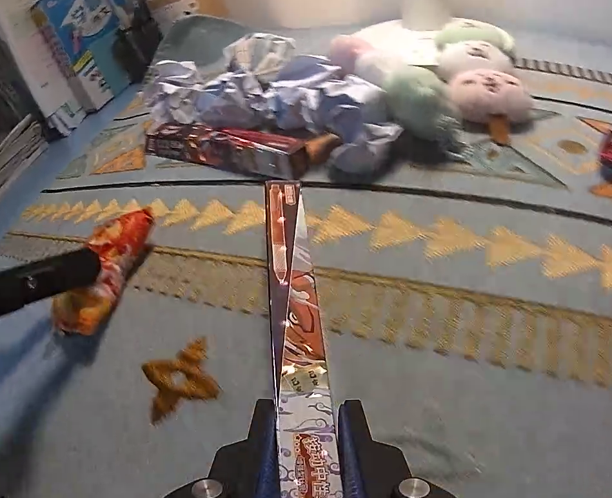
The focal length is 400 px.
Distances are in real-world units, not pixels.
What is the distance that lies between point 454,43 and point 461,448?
257mm

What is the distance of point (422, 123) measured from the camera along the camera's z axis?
0.662ft

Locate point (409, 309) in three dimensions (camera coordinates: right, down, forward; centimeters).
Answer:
(4.1, 2.3, 15.1)

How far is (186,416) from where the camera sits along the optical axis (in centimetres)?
14.2

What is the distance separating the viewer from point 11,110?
0.468 metres

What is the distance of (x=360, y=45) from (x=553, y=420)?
0.239m

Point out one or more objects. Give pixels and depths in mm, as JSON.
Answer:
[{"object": "long narrow printed box", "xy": [293, 305], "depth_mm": 141}]

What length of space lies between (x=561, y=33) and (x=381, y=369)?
430 millimetres

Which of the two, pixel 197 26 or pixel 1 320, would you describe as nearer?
pixel 1 320

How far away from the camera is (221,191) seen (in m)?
0.245

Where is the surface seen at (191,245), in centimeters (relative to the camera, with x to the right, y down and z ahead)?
(-6.4, -0.3, 21.6)

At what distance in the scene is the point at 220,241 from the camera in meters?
0.210

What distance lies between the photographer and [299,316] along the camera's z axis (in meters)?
0.137

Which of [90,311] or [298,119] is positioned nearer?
[90,311]

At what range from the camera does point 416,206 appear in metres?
0.190

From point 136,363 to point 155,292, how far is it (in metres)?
0.041

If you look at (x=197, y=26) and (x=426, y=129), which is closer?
(x=426, y=129)

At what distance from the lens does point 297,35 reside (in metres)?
0.455
